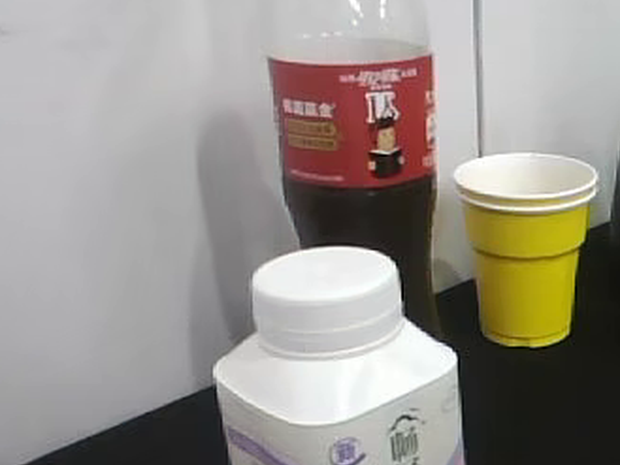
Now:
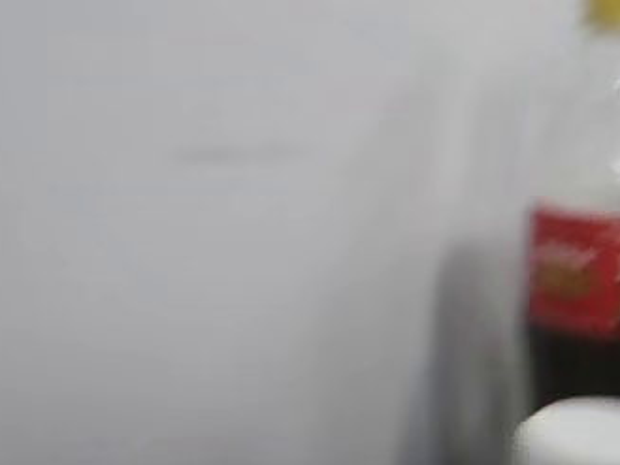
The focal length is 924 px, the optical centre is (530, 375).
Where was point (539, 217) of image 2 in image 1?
[274, 73]
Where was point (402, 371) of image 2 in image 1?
[176, 250]
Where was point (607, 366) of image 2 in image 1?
[371, 217]
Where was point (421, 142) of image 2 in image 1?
[144, 6]
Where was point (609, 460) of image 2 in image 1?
[331, 300]
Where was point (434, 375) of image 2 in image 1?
[212, 250]
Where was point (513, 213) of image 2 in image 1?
[265, 73]
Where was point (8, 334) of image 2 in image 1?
out of view
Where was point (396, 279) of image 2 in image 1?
[148, 155]
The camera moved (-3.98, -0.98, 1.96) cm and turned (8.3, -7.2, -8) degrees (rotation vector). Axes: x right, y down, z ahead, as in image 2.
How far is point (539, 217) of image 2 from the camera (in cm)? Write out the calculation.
Match in image 1: (274, 73)
Lens distortion: small
Corrected for the turn = (274, 73) rotated by (-8.3, 7.2, 8) degrees = (435, 198)
Shift in x = 435 − 539 = -104 px
Pixels from centre = 435 − 530 = -95 px
Depth = (focal length × move right − pixels from centre × move ahead) ÷ shift = (924 × (-3.98) − (-95) × 1.96) ÷ (-104) = (-3677.52 − (-186.2)) ÷ (-104) = -3491.32 ÷ (-104) = 33.6 cm
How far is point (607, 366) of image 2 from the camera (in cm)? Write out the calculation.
Match in image 1: (371, 217)
Lens distortion: small
Corrected for the turn = (371, 217) rotated by (-8.3, 7.2, 8) degrees = (504, 341)
Shift in x = 504 − 607 = -103 px
Pixels from centre = 504 − 530 = -26 px
Depth = (focal length × move right − pixels from centre × move ahead) ÷ shift = (924 × (-3.98) − (-26) × 1.96) ÷ (-103) = (-3677.52 − (-50.96)) ÷ (-103) = -3626.56 ÷ (-103) = 35.2 cm
